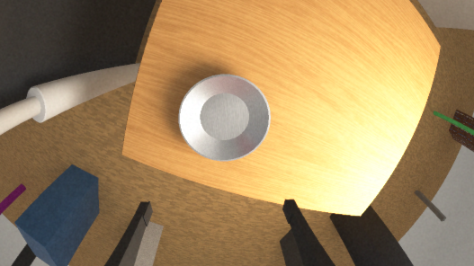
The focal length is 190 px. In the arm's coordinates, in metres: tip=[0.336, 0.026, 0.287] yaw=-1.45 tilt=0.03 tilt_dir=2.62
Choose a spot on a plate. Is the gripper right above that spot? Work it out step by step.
Plate: pixel (224, 117)
Spot straight below the gripper: (218, 112)
Offset right in the image ≈ 0.010 m
Offset up in the image ≈ -0.009 m
Image right, in the arm's axes = (cos(yaw), sin(yaw)) = (cos(-1.45), sin(-1.45)) = (0.121, -0.993)
Image up, in the arm's axes = (-sin(yaw), cos(yaw)) = (0.993, 0.121)
Move = offset right × image right + offset up × image up = 0.010 × (0.121, -0.993) + (-0.009) × (0.993, 0.121) = (-0.008, -0.011) m
Target = tip + move = (0.336, 0.026) + (-0.008, -0.011) = (0.328, 0.015) m
Distance to move = √((-0.008)² + (-0.011)²) = 0.014 m
Lined up (within 0.02 m)? 0.014 < 0.02, so yes
